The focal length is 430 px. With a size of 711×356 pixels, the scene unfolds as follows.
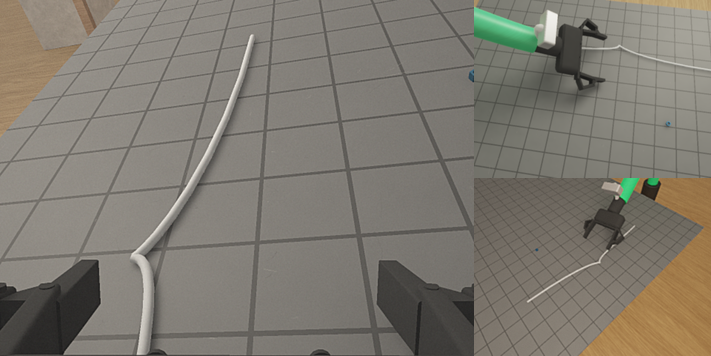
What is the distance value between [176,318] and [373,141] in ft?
0.500

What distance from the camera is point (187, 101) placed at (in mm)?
344

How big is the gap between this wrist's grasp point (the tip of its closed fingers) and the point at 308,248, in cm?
5.1

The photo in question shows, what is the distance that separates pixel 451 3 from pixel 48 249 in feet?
1.247

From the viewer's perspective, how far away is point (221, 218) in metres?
0.232

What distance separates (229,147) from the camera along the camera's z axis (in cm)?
28.2

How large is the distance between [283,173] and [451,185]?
8.8 centimetres

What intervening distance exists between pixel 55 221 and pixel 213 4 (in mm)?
357

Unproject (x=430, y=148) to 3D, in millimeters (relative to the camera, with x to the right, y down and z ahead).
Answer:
(108, -17, 242)

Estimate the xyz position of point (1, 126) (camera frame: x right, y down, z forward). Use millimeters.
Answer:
(-1234, -270, 2255)

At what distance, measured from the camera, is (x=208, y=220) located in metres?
0.234

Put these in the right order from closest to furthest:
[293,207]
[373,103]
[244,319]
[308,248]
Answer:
[244,319], [308,248], [293,207], [373,103]

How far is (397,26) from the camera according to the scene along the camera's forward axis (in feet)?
1.210

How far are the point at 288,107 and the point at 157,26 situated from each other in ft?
0.868

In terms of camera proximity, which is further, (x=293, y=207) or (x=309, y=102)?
(x=309, y=102)

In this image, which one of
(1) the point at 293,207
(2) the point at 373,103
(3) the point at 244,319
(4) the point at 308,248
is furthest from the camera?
(2) the point at 373,103

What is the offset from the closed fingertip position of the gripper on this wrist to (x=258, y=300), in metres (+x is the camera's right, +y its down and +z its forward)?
(0.009, 0.013, 0.021)

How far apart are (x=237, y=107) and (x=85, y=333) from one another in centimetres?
18.8

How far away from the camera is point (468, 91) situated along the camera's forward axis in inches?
10.83

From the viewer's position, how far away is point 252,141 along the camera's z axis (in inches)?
11.12

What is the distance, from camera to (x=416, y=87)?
0.290m

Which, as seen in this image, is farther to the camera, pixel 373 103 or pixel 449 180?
pixel 373 103

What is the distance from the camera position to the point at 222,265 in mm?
208

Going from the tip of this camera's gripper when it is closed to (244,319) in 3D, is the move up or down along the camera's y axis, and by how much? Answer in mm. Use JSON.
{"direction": "down", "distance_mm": 20}

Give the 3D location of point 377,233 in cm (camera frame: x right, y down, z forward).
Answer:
(6.6, 2.6, 20.3)

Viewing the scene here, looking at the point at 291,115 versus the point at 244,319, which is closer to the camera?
the point at 244,319
